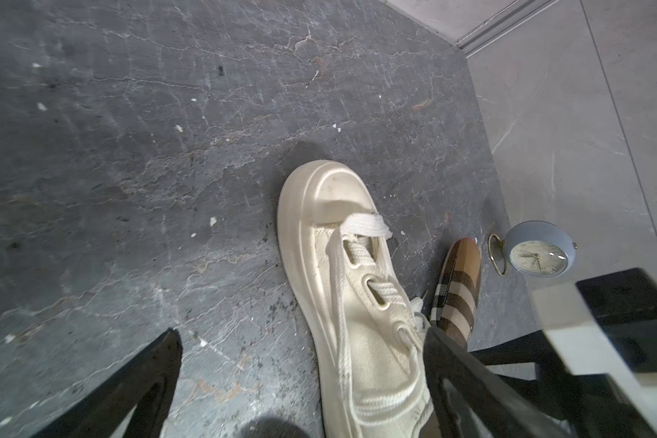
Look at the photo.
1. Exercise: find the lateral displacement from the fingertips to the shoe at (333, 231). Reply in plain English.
0.9 in right, more or less.
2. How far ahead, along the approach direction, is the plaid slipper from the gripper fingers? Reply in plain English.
The plaid slipper: 5.7 in.
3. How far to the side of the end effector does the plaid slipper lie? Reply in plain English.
Around 7.0 in right.
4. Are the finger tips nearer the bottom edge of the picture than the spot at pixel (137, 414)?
No.
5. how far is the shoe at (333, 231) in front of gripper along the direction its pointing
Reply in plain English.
Approximately 3.8 in.
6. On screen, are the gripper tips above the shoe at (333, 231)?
No.
